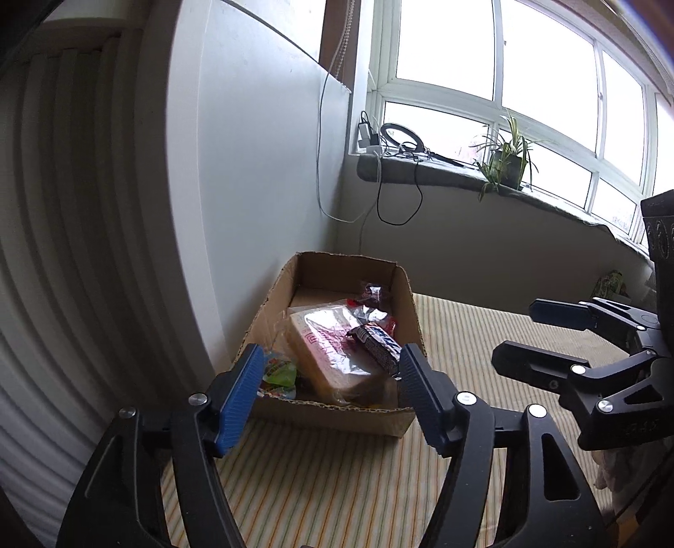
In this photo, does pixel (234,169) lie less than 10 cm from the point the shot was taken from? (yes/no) No
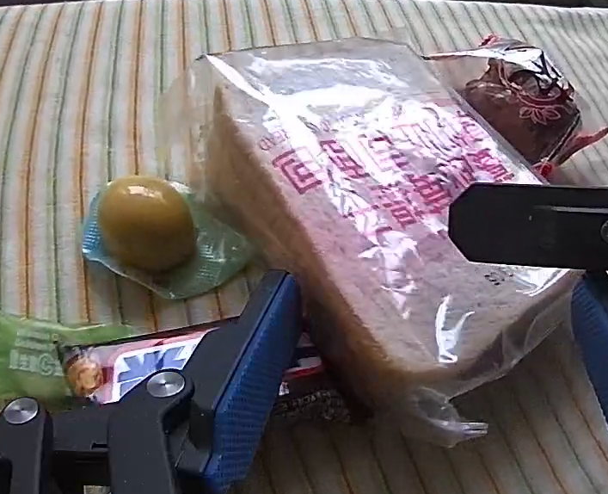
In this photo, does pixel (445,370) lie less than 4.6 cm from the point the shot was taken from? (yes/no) No
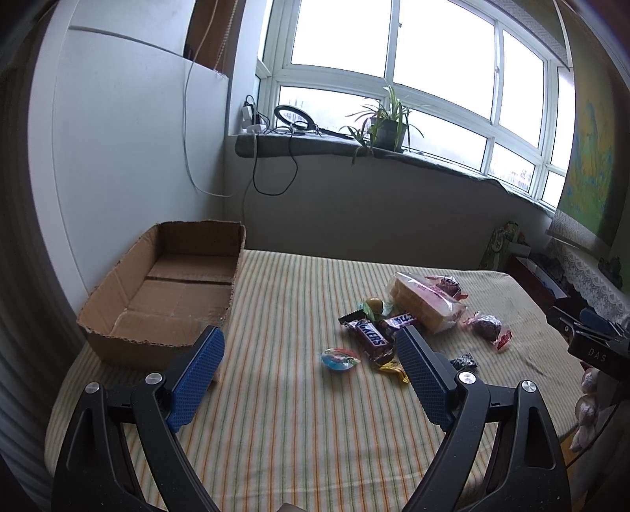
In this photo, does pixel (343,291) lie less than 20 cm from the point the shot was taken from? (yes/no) No
